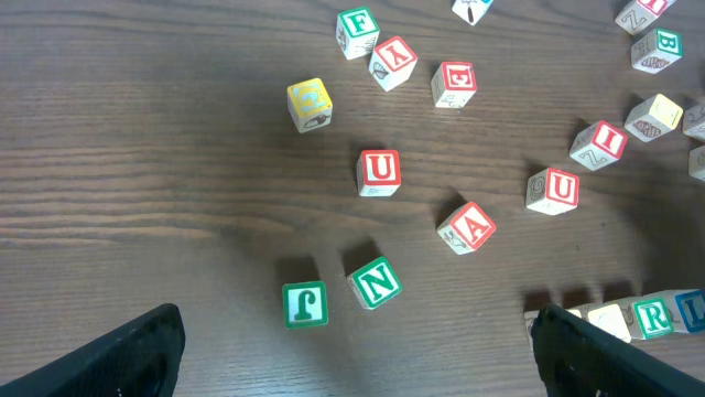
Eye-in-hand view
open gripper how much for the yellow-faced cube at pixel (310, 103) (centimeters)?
About 4 cm across.
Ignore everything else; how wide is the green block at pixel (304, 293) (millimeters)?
Close to 29 mm.
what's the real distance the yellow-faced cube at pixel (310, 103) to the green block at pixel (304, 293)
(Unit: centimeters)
Looks like 15 cm.
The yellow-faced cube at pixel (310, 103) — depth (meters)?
It's about 0.29 m away.
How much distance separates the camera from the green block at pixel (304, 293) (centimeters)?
25 cm or so.
